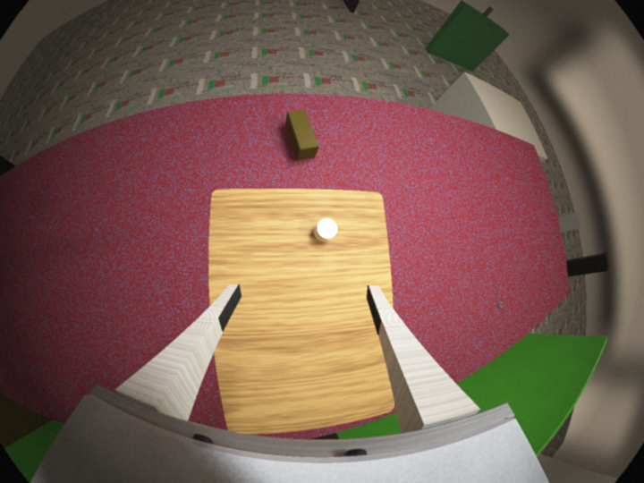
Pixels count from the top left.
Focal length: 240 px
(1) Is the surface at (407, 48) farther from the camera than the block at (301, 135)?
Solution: Yes.
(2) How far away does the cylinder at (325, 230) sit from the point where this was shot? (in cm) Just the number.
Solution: 33.0
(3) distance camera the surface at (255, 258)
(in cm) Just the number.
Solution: 32.5
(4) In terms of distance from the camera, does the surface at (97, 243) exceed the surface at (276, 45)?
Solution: No.
